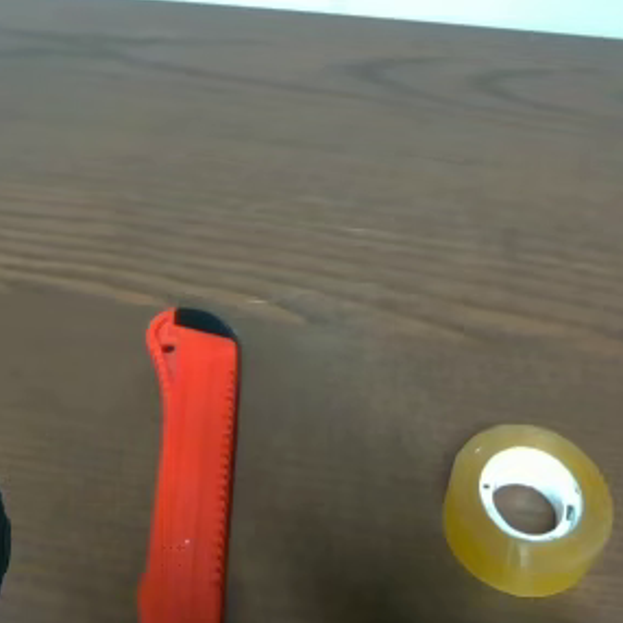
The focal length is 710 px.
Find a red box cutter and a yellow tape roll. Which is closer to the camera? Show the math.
Red box cutter: pixel (190, 340), depth ≈ 28.4 cm
Yellow tape roll: pixel (530, 563), depth ≈ 22.3 cm
Comparison: 22.3 < 28.4
Closer to the camera: yellow tape roll
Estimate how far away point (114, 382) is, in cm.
28.8
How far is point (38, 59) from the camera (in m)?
0.497
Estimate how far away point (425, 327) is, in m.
0.317
